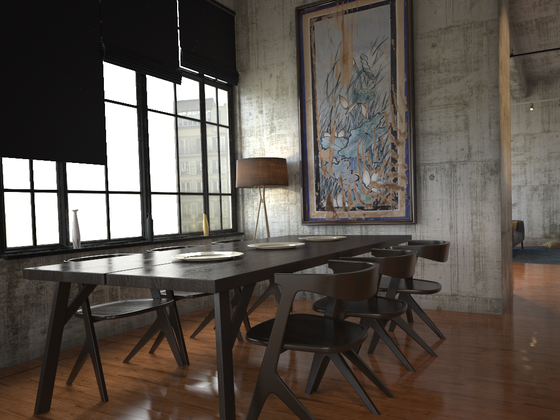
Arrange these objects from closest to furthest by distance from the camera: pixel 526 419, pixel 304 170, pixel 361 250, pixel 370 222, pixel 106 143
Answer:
pixel 526 419 → pixel 361 250 → pixel 106 143 → pixel 370 222 → pixel 304 170

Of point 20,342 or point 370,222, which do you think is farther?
point 370,222

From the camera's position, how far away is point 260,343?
9.13ft

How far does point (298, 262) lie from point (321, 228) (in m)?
3.79

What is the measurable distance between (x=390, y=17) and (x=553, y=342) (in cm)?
431

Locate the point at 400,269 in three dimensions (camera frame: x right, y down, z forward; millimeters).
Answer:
(852, 309, 3425)

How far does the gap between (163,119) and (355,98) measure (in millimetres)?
2567

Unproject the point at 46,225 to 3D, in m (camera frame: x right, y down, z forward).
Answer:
(-2.32, 0.00, 4.83)

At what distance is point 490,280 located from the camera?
5.87m

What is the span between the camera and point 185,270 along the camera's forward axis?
2.84 m

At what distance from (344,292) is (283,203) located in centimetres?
470

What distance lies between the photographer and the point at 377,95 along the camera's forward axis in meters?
6.41

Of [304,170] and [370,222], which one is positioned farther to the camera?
[304,170]

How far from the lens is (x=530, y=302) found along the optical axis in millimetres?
6459

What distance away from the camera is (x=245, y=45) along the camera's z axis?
7.47 metres

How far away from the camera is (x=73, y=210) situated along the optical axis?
196 inches

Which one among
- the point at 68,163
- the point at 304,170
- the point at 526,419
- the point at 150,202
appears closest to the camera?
the point at 526,419

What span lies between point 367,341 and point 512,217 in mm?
12953

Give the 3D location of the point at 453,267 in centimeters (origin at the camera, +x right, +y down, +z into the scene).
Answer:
(218, 53, 607)

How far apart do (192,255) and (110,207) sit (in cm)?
225

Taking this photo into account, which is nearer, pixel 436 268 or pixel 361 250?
pixel 361 250

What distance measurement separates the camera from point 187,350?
15.4 ft

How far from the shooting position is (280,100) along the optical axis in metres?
7.21
